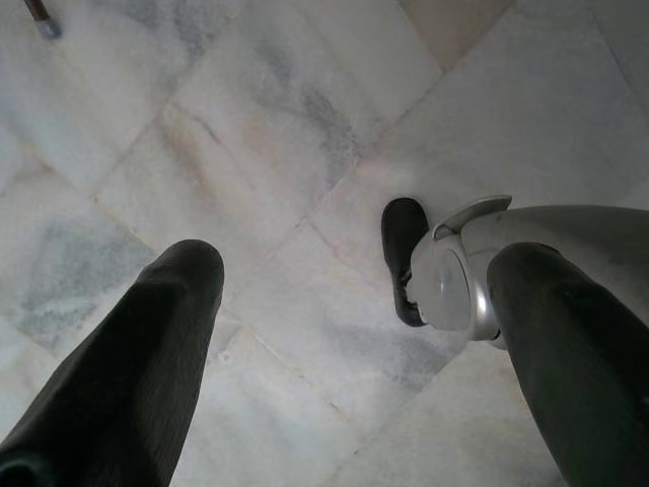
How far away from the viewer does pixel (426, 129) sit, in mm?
~604 mm
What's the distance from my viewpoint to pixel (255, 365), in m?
~0.645 m
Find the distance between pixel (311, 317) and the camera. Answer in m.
~0.635 m
